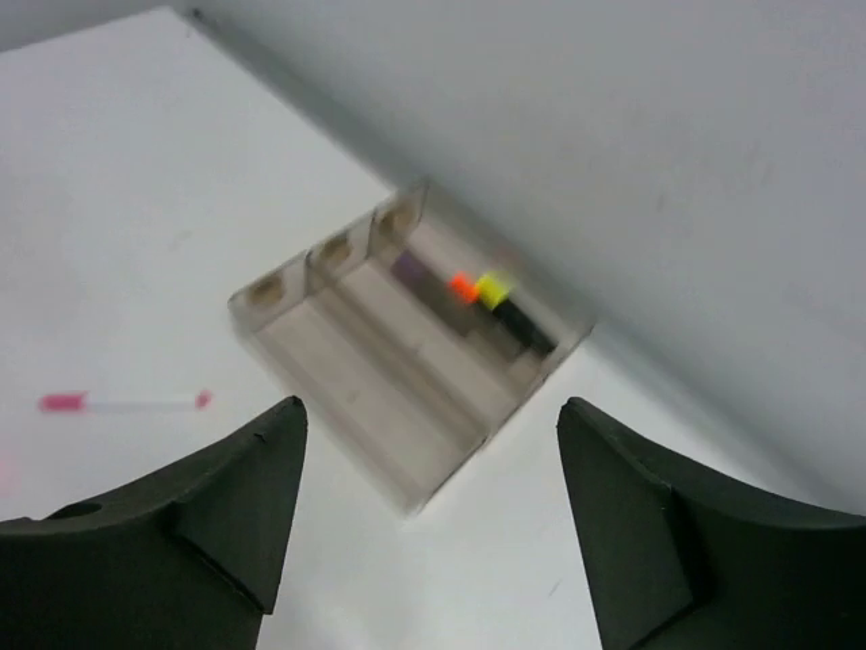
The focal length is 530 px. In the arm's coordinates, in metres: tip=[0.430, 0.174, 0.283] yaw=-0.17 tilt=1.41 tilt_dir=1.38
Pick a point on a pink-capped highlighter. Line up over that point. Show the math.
Pink-capped highlighter: at (56, 402)
Spot straight below the gripper: (377, 568)
Error right in the picture ≈ -0.262 m
Error up in the picture ≈ 0.115 m
Picture right, in the arm's axes = (cos(yaw), sin(yaw)) = (cos(-0.17), sin(-0.17)) = (0.986, -0.169)
Picture up, in the arm's axes = (-sin(yaw), cos(yaw)) = (0.169, 0.986)
Move = error right × picture right + error up × picture up = -0.262 × (0.986, -0.169) + 0.115 × (0.169, 0.986) = (-0.239, 0.158) m
Goal = tip + move = (0.430, 0.174) + (-0.239, 0.158) = (0.191, 0.332) m
Distance to move = √((-0.239)² + 0.158²) = 0.287 m
Lined up before moving (within 0.02 m)? 0.287 ≥ 0.02, so no
